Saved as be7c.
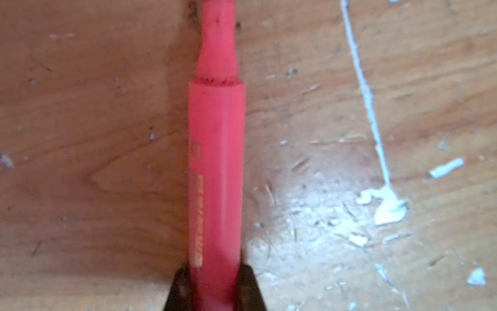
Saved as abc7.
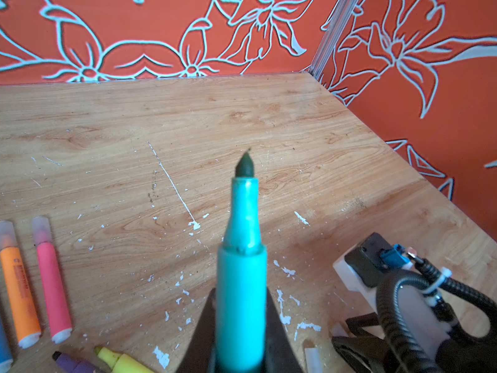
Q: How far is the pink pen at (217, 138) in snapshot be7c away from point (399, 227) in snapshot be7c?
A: Looks like 7.1 centimetres.
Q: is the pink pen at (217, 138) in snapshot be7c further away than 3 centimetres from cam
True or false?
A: True
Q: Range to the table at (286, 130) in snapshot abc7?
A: The camera is 49.0 centimetres from the table at (286, 130) in snapshot abc7.
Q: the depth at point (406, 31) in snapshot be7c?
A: About 8.4 centimetres.
